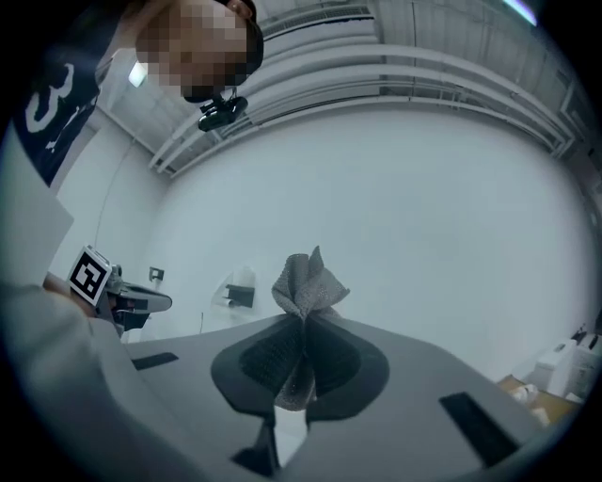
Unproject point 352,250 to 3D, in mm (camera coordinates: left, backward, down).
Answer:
(-206, -572, 35)

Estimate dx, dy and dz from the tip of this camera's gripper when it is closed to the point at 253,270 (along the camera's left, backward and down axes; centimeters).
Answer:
(25.8, -63.3, 9.9)

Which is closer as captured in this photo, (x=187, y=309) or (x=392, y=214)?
(x=392, y=214)

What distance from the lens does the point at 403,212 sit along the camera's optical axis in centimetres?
53.2

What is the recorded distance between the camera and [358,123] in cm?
82.6

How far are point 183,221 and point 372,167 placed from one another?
184.0 cm

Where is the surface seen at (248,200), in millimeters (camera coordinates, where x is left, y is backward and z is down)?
(381, -953, -301)

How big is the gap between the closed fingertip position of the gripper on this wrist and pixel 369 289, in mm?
487

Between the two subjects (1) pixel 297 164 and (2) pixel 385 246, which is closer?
(2) pixel 385 246

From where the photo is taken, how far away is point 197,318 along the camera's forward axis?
810 millimetres

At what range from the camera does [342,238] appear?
606mm

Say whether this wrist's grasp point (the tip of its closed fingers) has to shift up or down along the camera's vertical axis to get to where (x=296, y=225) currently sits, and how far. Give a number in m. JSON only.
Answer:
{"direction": "up", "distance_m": 0.140}

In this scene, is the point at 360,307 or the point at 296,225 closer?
the point at 360,307

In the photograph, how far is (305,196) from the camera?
77.0 cm

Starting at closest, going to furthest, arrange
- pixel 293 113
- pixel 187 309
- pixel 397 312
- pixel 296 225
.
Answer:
pixel 397 312 → pixel 296 225 → pixel 187 309 → pixel 293 113

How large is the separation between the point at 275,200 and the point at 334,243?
1.539 ft

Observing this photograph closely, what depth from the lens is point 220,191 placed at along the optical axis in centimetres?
117.4

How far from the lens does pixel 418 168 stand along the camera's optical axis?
0.570 m

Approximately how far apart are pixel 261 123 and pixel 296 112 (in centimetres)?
42.1

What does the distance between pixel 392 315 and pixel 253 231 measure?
2.663 ft

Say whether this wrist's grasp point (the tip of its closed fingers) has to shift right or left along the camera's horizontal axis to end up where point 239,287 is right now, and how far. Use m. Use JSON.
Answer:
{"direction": "left", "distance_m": 0.296}

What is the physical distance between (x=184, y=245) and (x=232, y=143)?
1398mm

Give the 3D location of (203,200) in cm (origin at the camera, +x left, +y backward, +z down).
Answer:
(102.3, -127.2, -43.9)

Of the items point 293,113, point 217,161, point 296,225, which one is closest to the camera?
point 296,225

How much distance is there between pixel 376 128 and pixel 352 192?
59.3 centimetres

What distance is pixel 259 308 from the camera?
655 millimetres

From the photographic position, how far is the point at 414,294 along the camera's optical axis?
16.81 inches
